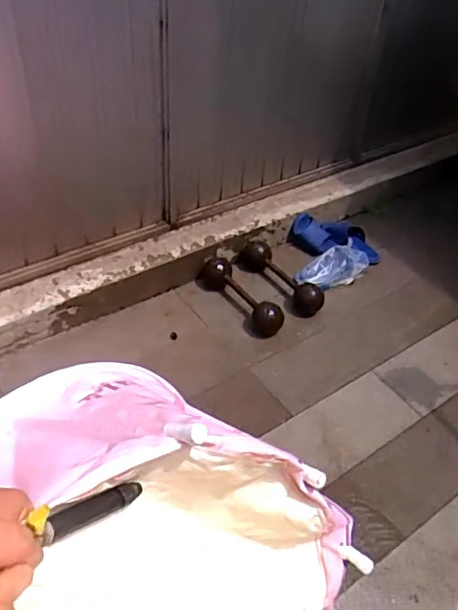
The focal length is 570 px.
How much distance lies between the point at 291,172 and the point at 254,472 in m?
1.69

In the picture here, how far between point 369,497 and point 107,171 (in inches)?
40.71

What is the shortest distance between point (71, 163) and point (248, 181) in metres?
0.76

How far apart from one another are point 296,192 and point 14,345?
3.641 ft

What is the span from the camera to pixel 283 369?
163.0 centimetres

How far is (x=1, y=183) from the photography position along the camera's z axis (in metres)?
1.41

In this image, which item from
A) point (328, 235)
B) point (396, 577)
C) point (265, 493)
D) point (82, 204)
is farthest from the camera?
point (328, 235)

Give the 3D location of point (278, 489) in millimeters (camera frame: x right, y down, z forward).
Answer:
(71, 263, 811)

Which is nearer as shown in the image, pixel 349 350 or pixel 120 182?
pixel 120 182

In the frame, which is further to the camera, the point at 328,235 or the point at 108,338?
the point at 328,235

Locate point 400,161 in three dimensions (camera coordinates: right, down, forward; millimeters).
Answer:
(759, -634, 2469)

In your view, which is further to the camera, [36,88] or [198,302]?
[198,302]

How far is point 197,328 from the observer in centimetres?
173.7

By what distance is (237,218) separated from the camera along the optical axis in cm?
193.6

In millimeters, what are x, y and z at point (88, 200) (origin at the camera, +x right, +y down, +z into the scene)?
(-377, -282, 1522)

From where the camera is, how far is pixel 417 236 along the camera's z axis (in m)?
2.12

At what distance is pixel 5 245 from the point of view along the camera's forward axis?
60.53 inches

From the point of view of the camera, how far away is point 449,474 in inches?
54.89

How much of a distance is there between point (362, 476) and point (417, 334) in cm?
57.7

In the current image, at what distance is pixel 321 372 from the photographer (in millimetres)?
1611

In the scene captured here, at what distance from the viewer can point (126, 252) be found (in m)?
1.74

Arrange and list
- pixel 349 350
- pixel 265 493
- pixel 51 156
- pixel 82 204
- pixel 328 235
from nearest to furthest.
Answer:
1. pixel 265 493
2. pixel 51 156
3. pixel 82 204
4. pixel 349 350
5. pixel 328 235

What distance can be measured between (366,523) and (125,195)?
1.04 metres
